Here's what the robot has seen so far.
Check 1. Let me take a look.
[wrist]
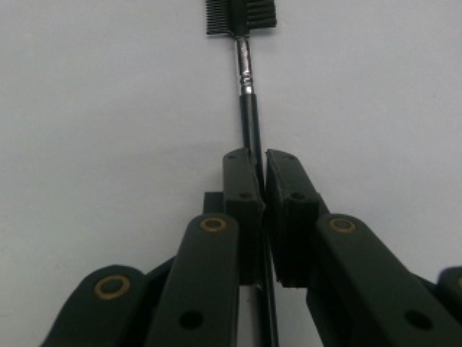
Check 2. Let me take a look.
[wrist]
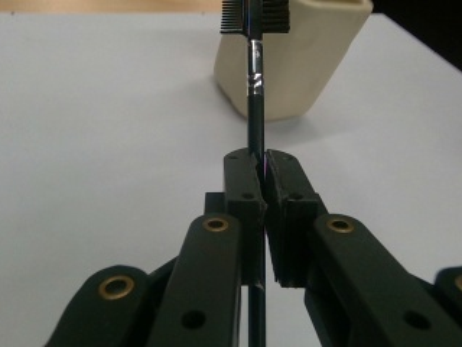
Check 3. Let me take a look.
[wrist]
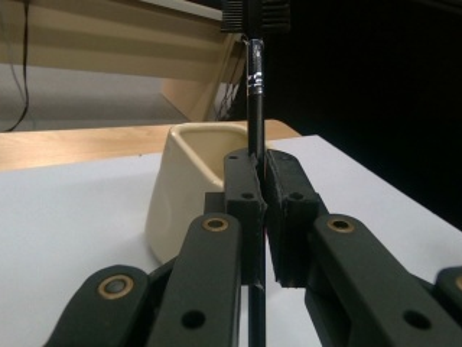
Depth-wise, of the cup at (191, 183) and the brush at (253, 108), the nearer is the brush.
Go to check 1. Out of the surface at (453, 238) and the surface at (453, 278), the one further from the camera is the surface at (453, 238).
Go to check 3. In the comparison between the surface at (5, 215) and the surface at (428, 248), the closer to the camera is the surface at (5, 215).
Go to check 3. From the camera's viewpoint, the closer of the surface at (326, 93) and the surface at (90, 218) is the surface at (90, 218).
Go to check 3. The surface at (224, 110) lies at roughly 2.018 metres from the camera.
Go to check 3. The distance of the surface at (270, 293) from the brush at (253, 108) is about 0.202 metres.
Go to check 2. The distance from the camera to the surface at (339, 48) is 0.238 metres.
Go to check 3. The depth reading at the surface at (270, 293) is 0.273 metres.
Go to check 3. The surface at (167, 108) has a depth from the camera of 2.183 metres.
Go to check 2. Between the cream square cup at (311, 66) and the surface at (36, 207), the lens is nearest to the surface at (36, 207).
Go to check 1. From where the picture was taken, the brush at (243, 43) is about 0.117 metres away.
